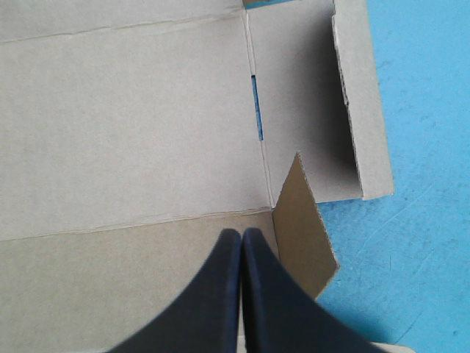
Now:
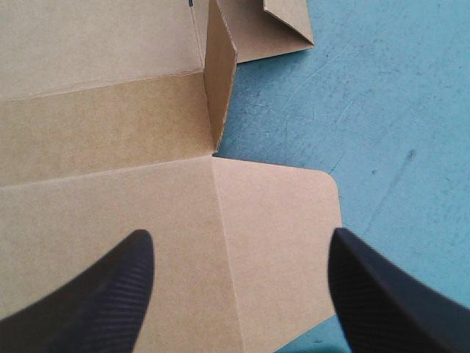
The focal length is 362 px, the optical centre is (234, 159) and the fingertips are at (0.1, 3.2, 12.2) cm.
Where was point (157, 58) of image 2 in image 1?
[224, 193]
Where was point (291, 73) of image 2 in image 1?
[366, 215]
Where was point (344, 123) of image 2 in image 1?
[424, 275]
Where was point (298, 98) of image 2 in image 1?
[374, 245]
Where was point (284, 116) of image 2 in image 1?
[358, 264]
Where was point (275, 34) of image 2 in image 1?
[352, 178]
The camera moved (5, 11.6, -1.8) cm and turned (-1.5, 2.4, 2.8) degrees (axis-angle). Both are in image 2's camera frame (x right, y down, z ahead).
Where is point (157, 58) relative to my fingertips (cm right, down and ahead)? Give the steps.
Match in image 1: (224, 193)
Lens distortion: small
Corrected for the turn = (224, 193) rotated by (1.5, -2.4, -2.8) degrees = (210, 184)
Disparity in y = 184 − 58 = 126 px
Pixels from centre = 184 − 159 = 25 px
Depth = (focal length × move down − pixels from centre × move ahead) ÷ disparity = (362 × 11.6 − 25 × (-1.8)) ÷ 126 = (4199.2 − (-45)) ÷ 126 = 4244.2 ÷ 126 = 33.7 cm
Right of the camera = (x − centre x) × depth ÷ focal length = (157 − 234) × 33.7 ÷ 362 = -7.2 cm
Down from the camera = (y − centre y) × depth ÷ focal length = (58 − 159) × 33.7 ÷ 362 = -9.4 cm
Offset = (right, down, depth) − fingertips = (-7.2, -9.4, 33.7) − (0.1, 3.2, 12.2) = (-7.3, -12.6, 21.5) cm
Between the fingers? no
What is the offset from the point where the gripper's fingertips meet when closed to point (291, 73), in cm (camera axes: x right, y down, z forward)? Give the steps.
Match in image 1: (366, 215)
Lens distortion: small
Corrected for the turn = (366, 215) rotated by (1.5, -2.4, -2.8) degrees = (351, 199)
Disparity in y = 199 − 73 = 126 px
Pixels from centre = 199 − 159 = 40 px
Depth = (focal length × move down − pixels from centre × move ahead) ÷ disparity = (362 × 11.6 − 40 × (-1.8)) ÷ 126 = (4199.2 − (-72)) ÷ 126 = 4271.2 ÷ 126 = 33.9 cm
Right of the camera = (x − centre x) × depth ÷ focal length = (291 − 234) × 33.9 ÷ 362 = 5.3 cm
Down from the camera = (y − centre y) × depth ÷ focal length = (73 − 159) × 33.9 ÷ 362 = -8.1 cm
Offset = (right, down, depth) − fingertips = (5.3, -8.1, 33.9) − (0.1, 3.2, 12.2) = (5.2, -11.3, 21.7) cm
Between the fingers? no
